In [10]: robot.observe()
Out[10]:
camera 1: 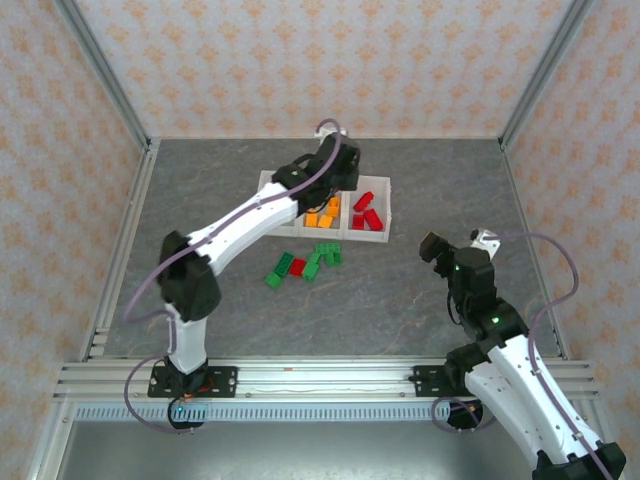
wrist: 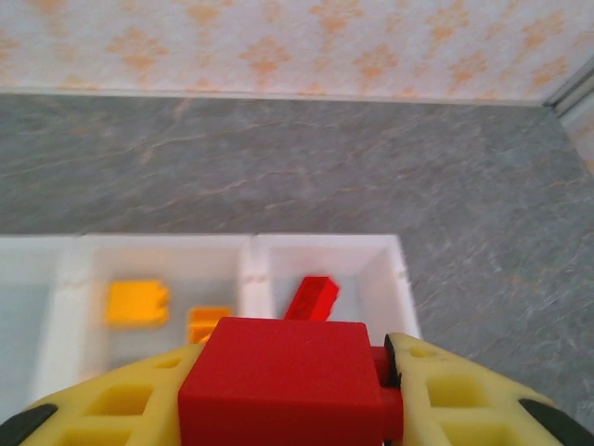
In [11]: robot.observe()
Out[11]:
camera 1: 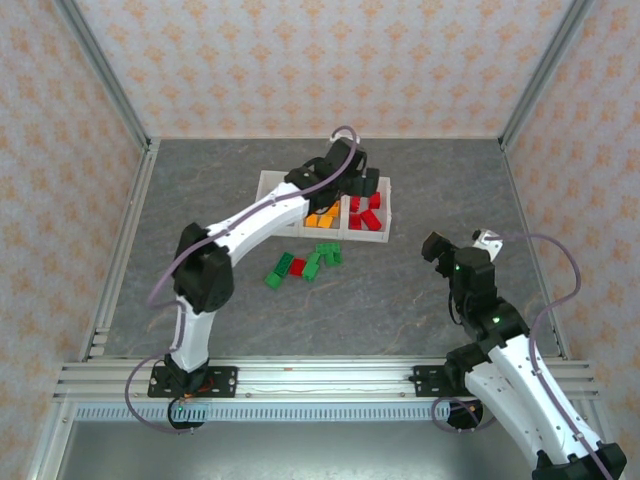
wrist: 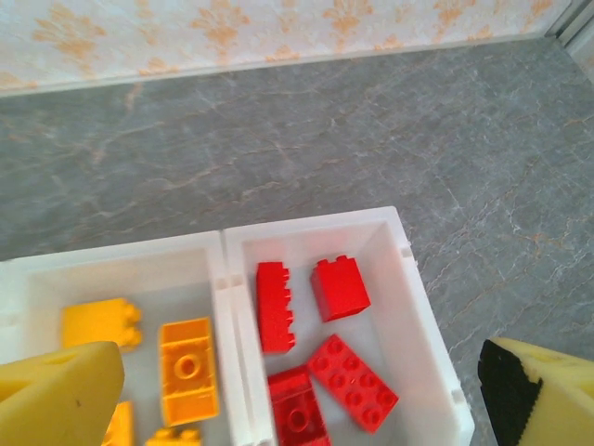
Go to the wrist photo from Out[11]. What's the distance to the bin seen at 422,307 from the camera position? 22.7 cm
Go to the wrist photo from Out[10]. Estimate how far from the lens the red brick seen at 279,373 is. 6.8 cm
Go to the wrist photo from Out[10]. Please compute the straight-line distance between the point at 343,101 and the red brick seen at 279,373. 45.3 cm
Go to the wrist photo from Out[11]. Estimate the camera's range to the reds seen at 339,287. 26.9 cm
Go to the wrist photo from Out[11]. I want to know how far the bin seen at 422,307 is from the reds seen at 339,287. 6.3 cm
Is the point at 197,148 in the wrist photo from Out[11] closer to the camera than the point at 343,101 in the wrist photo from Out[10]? Yes
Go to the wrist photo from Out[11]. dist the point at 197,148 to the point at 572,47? 54.6 cm
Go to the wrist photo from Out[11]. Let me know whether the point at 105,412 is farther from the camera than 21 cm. No
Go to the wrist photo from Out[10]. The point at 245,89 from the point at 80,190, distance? 22.4 cm
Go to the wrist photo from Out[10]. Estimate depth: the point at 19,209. 32.9 cm
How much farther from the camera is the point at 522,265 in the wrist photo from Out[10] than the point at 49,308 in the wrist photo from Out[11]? 19.3 cm
